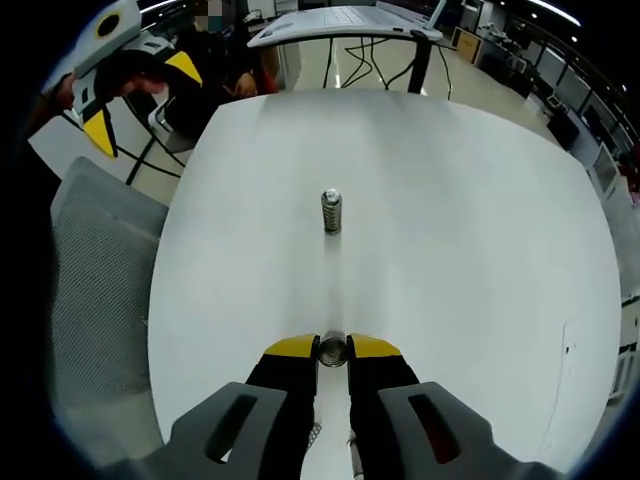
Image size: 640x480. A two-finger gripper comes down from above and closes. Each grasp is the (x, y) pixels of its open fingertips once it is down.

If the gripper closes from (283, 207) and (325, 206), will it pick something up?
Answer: No

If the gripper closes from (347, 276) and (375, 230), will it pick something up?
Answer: No

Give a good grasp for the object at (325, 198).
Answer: [[310, 217], [353, 215]]

